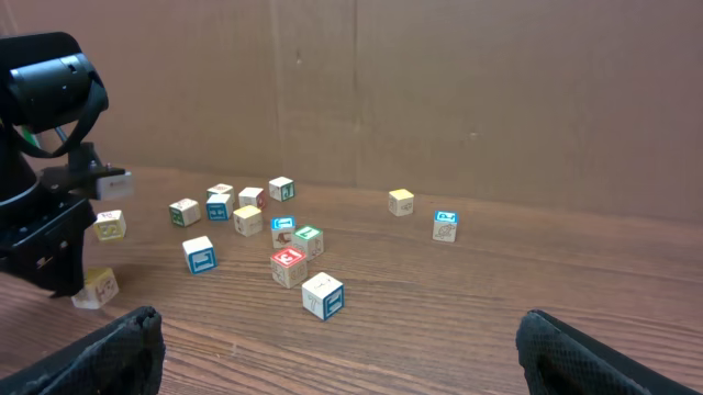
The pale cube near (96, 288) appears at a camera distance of 14.6 inches.
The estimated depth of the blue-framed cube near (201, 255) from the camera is 16.6 inches.
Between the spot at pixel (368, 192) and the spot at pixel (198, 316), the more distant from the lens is the spot at pixel (368, 192).
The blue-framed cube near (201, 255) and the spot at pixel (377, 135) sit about 13.4 inches from each other.
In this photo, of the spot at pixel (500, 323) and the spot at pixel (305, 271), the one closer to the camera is the spot at pixel (500, 323).
